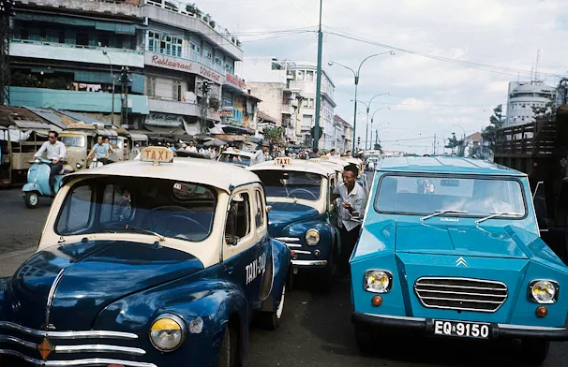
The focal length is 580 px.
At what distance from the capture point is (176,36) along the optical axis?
5136cm

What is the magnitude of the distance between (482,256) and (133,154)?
1045 inches

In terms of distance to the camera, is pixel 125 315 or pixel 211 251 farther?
pixel 211 251

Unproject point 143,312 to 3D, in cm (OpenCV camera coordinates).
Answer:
(-80, 73, 329)

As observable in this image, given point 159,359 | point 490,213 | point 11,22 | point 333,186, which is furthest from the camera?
point 11,22

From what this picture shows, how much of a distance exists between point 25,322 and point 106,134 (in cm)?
2097

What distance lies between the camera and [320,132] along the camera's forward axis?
2526 cm

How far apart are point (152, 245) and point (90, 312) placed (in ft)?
2.89

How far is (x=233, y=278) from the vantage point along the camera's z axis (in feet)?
14.6

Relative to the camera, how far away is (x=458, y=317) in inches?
182

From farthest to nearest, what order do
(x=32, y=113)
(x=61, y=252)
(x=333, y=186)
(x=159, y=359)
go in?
(x=32, y=113), (x=333, y=186), (x=61, y=252), (x=159, y=359)

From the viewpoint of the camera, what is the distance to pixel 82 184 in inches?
177

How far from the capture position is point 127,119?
47.7 metres

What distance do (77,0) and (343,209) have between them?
45.5m

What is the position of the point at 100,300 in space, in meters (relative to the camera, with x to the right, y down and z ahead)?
(-1.05, 0.67, 3.31)

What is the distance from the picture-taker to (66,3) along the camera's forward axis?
4726 cm

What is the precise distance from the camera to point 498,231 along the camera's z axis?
5.43 m

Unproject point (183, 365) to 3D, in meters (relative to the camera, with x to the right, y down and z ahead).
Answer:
(-0.57, 1.02, 3.25)

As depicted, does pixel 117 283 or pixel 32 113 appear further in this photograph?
pixel 32 113

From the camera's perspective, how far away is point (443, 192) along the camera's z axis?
609cm

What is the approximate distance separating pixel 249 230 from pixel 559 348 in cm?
324

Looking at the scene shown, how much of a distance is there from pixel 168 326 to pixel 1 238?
8406 millimetres

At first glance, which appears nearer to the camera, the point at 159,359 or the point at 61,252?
the point at 159,359
